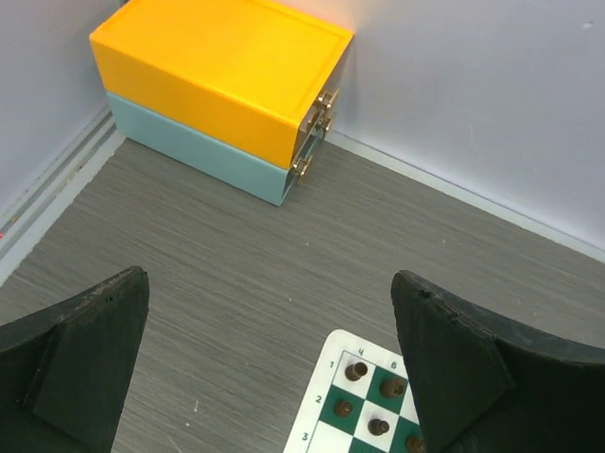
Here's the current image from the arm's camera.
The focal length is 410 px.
* **nearer jaws the yellow box at (x=224, y=63) vs the teal box at (x=151, y=129):** The yellow box.
* **forward gap from the fingertips along the gripper's axis to the board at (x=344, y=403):** 3.9 cm.
* **end effector lateral offset to the board:** Right by 6.8 cm.
